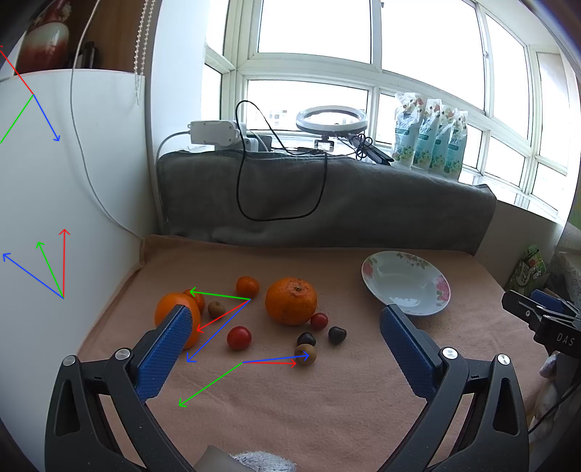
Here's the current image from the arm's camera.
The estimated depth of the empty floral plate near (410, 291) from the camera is 361 millimeters.
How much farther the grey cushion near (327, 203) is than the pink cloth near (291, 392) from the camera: 193 millimeters.
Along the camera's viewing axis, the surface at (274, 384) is 220 millimeters out.
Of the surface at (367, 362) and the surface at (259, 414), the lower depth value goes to the surface at (259, 414).
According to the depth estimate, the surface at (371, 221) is 419 millimeters from the camera.
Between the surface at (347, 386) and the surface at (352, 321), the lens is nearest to the surface at (347, 386).
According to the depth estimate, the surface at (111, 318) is 263 millimeters from the camera.
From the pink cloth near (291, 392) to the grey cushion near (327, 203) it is 317 millimeters.
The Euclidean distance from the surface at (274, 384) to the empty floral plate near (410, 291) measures 292 millimeters.
